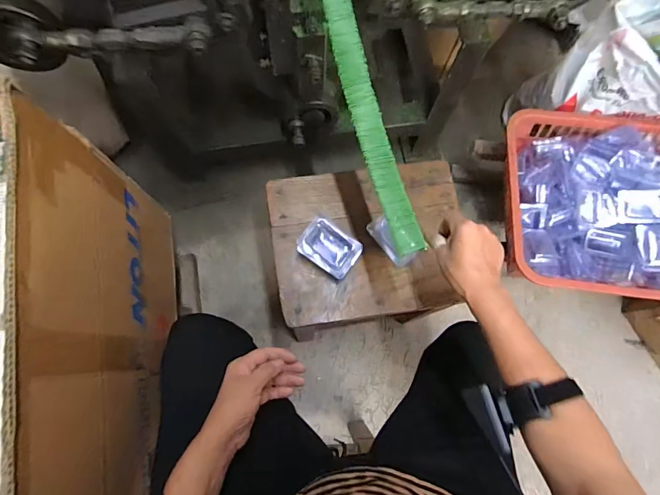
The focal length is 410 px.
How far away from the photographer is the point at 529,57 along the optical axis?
1.41 metres

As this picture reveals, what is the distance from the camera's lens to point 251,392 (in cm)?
45.5

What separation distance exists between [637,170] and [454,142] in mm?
573

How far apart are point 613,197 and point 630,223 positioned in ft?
0.21

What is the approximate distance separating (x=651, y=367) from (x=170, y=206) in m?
1.40

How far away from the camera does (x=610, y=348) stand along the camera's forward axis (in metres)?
1.11

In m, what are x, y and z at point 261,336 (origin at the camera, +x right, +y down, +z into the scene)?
(-0.178, 0.230, 1.049)

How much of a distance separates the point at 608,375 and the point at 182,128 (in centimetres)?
130.3

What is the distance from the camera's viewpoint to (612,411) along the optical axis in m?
1.08

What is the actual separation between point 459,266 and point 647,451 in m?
1.04

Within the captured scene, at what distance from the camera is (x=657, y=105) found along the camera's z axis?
0.79 m

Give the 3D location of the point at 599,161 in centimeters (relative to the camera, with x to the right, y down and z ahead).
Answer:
(57.3, -18.3, 86.3)

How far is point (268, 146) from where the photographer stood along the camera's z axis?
1128 millimetres

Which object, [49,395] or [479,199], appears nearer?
[49,395]

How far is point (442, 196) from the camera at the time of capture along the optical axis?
2.239ft

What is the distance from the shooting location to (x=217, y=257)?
1.08 m

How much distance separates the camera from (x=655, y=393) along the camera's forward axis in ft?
3.60

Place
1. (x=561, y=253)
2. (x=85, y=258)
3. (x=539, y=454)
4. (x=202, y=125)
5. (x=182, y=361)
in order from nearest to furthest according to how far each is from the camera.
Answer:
(x=539, y=454) → (x=85, y=258) → (x=182, y=361) → (x=561, y=253) → (x=202, y=125)

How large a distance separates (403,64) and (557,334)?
931 millimetres

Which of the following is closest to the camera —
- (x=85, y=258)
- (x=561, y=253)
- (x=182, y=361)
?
(x=85, y=258)

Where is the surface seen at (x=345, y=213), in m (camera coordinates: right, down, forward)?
(0.026, -0.056, 0.663)

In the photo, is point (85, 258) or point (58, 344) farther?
point (85, 258)
